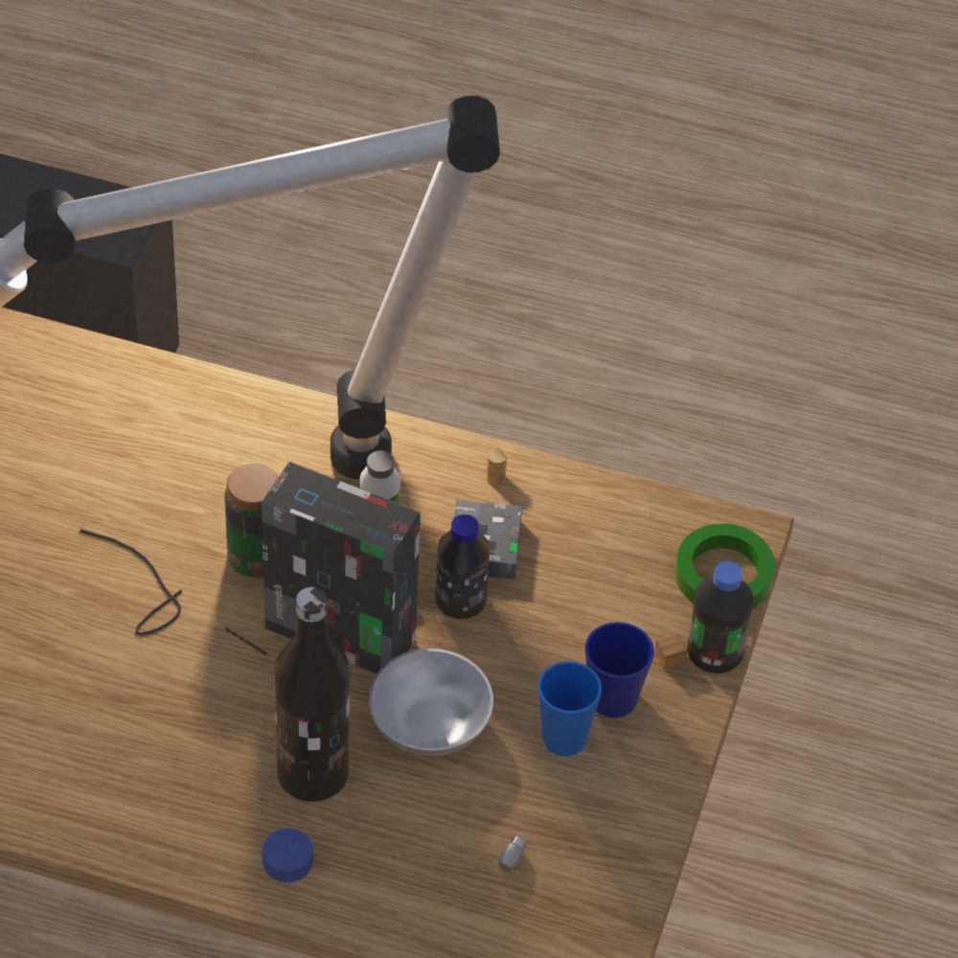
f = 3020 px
camera range to the cup located at (619, 665) (m)	3.3
the bottle located at (312, 706) depth from viewpoint (m)	3.0
excess range of the point at (239, 948) relative to the point at (573, 747) (m)	0.8
closer one (the point at (389, 396), the point at (417, 738))	point at (417, 738)
viewer distance to the point at (25, 300) (m)	4.4
sensor-to-point at (140, 614) distance (m)	3.3
the point at (307, 493) depth (m)	3.2
distance the cup located at (619, 665) to the bottle located at (312, 706) (m)	0.4
